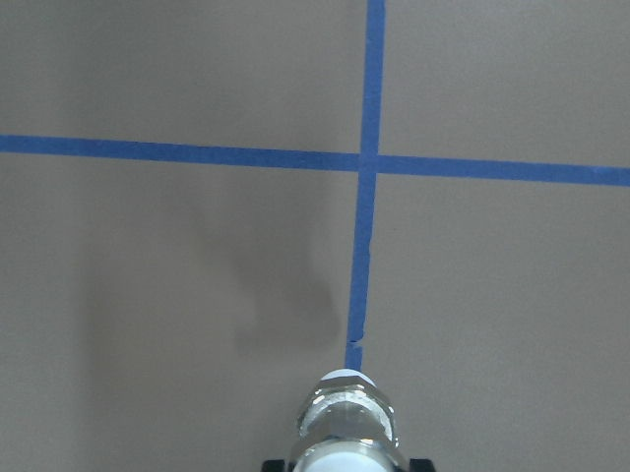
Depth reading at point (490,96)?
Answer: 24.4 cm
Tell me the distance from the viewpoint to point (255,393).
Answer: 27.2 cm
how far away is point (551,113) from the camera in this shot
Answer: 24.3 cm
